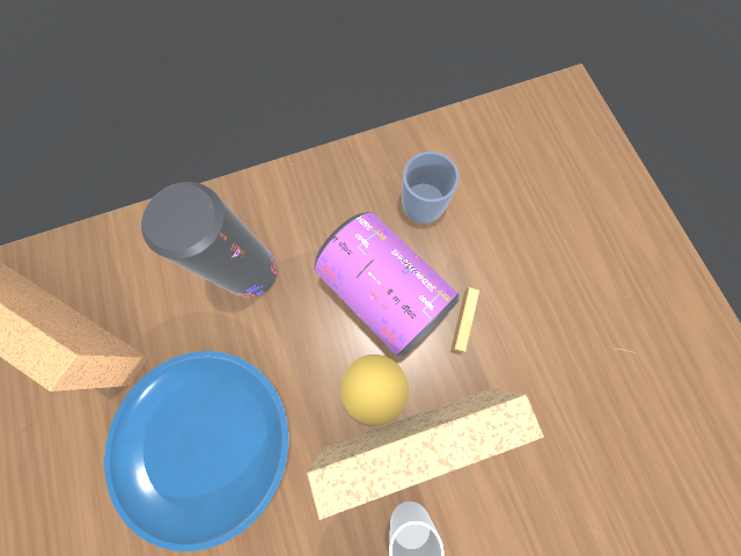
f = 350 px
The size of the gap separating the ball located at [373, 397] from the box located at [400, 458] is 0.6 centimeters.
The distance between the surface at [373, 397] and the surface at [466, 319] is 11.2 centimeters.
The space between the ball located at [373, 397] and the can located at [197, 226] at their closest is 10.9 centimeters.
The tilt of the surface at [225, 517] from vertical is 61°.
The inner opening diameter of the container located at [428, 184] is 4.5 centimeters.
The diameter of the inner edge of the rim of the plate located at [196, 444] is 14.5 centimeters.
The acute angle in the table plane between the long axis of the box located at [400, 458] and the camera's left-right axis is 18°.
